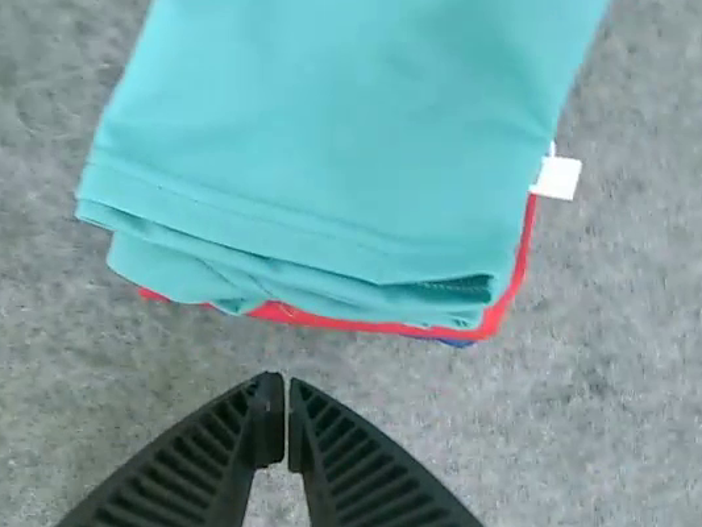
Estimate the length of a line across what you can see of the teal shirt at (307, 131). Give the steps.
Real size ≈ 15.5 cm
Opposite edges: (108, 104), (580, 168)
Apparent size = sqrt((580 - 108)^2 + (168 - 104)^2) = 476 px
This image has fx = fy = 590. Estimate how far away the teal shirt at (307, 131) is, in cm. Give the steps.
Distance = focal length * real size / apparent size = 590 * 15.5 / 476 = 19.2 cm
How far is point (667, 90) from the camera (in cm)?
29.0
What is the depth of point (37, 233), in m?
0.250
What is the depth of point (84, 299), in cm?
25.7
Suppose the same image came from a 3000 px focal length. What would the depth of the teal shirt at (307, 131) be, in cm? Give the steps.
Distance = focal length * real size / apparent size = 3000 * 15.5 / 476 = 97.7 cm
